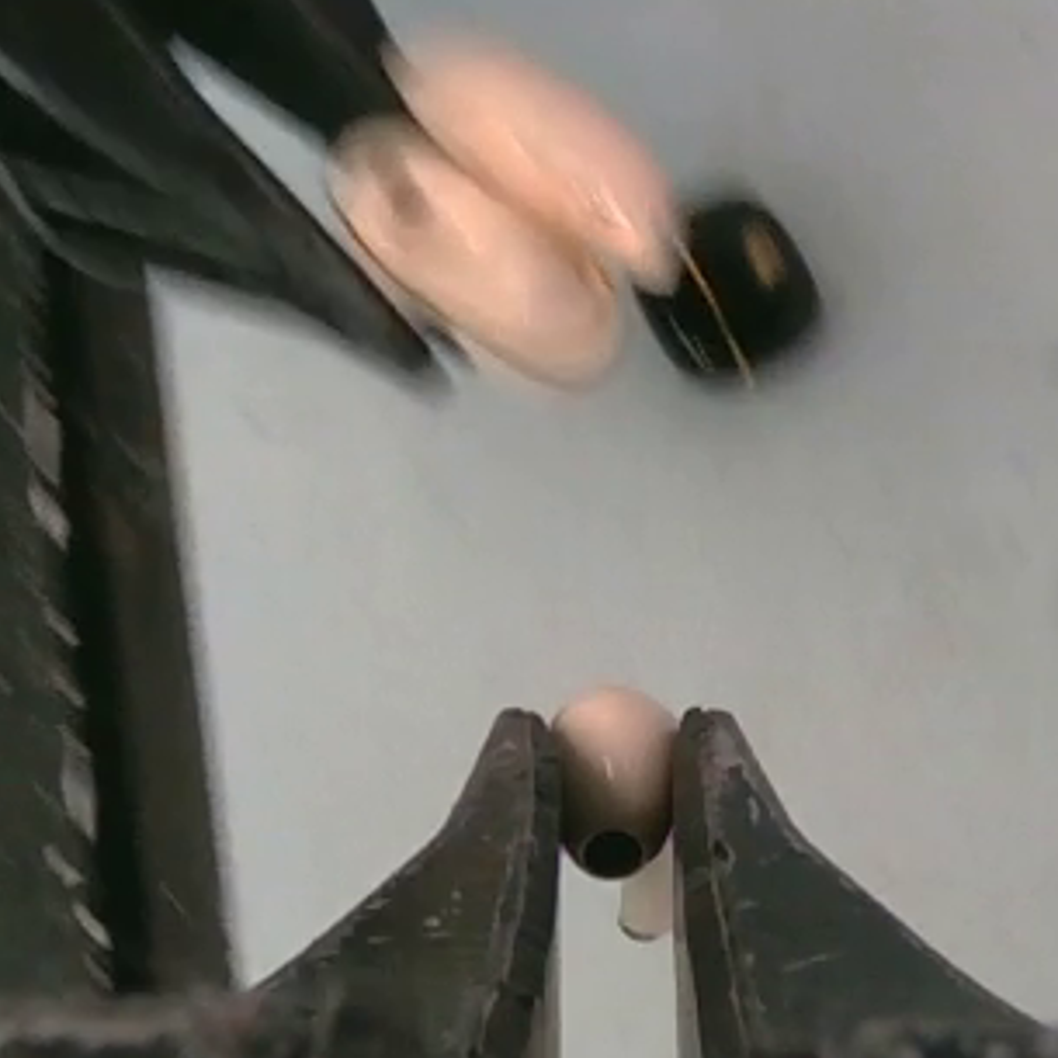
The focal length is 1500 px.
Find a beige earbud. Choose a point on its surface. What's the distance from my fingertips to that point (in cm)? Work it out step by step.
Where the fingertips would meet: pixel (622, 744), depth ≈ 14.9 cm
Beige earbud: pixel (459, 251), depth ≈ 24.7 cm
Forward = object depth - fingertip depth = 24.7 - 14.9 = 9.8 cm
Right of the fingertips ≈ -2.7 cm
Down from the fingertips ≈ -6.9 cm
Distance = √(forward² + right² + down²) = √(9.8² + (-2.7)² + (-6.9)²) = 12.3 cm
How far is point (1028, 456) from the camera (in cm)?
40.7
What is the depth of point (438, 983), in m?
0.082
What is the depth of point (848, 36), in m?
0.437
